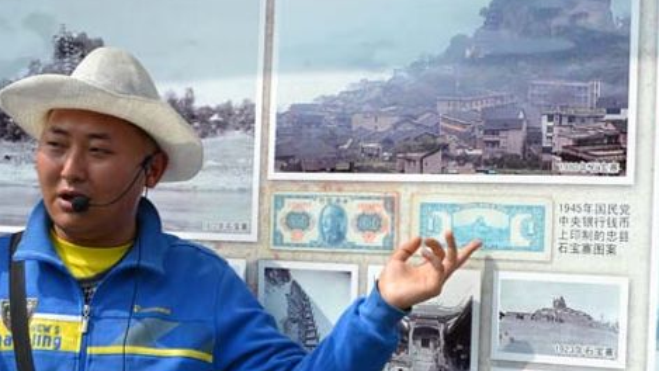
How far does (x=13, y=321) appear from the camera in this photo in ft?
6.95

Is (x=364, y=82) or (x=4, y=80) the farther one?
(x=4, y=80)

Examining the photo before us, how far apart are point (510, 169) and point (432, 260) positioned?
312 mm

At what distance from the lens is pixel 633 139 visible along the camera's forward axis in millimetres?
2026

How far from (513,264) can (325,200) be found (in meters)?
0.51

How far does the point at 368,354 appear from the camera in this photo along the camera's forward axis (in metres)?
2.01

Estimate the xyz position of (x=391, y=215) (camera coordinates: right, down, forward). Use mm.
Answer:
(155, 76, 2258)

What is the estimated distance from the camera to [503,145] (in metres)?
2.16

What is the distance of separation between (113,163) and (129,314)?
1.14ft

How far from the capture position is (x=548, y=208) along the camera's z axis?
211 centimetres

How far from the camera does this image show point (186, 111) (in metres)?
2.50

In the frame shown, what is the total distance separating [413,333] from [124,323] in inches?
27.1

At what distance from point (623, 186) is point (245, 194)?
980mm

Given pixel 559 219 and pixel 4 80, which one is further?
pixel 4 80

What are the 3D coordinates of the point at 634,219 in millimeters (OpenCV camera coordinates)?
(698, 80, 2025)

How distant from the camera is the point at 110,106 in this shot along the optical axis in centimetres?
209

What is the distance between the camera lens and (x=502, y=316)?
2.16m

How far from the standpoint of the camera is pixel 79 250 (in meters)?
2.21

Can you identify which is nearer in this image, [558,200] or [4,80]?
[558,200]

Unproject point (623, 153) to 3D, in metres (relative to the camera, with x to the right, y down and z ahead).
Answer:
(0.68, -0.07, 2.03)

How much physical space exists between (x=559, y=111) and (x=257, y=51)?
822 mm
